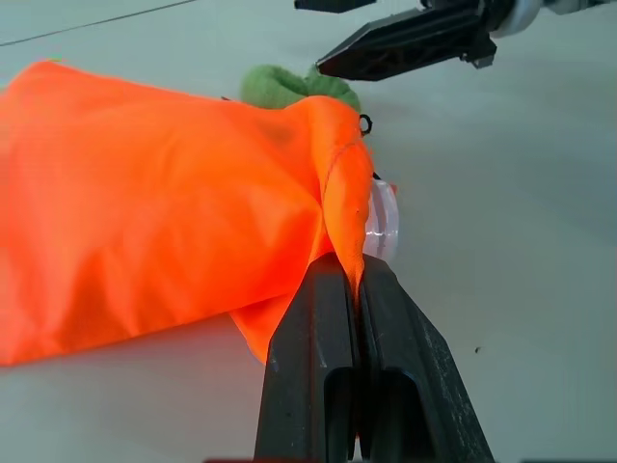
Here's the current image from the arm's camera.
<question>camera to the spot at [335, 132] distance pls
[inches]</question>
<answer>Roughly 4.5in from the viewpoint.</answer>
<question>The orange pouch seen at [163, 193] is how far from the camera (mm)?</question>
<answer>Estimated at 122mm.</answer>
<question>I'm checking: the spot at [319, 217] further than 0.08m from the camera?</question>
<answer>Yes.</answer>
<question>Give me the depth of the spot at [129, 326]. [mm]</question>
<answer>Roughly 125mm from the viewpoint.</answer>
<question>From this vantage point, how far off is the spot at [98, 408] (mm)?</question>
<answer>114mm.</answer>
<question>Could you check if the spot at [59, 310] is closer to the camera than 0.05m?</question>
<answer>No.</answer>
